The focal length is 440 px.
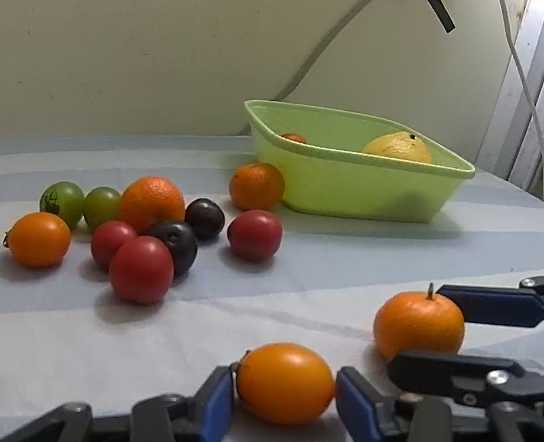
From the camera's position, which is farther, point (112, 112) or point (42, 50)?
point (112, 112)

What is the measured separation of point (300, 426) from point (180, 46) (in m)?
0.414

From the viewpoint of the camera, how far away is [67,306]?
18.9 cm

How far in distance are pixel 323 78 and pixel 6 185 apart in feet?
1.264

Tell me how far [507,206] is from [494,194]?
3.8 cm

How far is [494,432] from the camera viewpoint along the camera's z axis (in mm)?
80

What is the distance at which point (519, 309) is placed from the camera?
0.558 feet

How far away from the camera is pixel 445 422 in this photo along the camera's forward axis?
0.085 m

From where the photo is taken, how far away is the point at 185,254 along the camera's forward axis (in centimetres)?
21.5

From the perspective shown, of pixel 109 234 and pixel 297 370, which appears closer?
pixel 297 370

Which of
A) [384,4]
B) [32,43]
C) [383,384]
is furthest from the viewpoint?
[384,4]

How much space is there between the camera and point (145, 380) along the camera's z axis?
0.160 m

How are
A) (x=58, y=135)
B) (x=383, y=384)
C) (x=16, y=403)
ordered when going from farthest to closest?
1. (x=58, y=135)
2. (x=383, y=384)
3. (x=16, y=403)

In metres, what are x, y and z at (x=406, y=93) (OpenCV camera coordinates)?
(0.188, -0.186, 0.587)

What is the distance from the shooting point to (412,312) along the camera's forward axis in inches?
6.89

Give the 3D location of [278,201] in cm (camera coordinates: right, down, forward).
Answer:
(0.5, -1.5, 33.1)

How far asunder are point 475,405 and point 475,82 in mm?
629

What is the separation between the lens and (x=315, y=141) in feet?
1.483

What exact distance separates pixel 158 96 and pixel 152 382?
1.226 feet

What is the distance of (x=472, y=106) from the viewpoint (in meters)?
0.648

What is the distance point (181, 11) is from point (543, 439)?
1.549 feet

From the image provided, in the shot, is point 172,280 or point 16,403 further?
point 172,280

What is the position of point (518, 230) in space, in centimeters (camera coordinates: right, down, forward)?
(24.4, 0.3, 38.6)
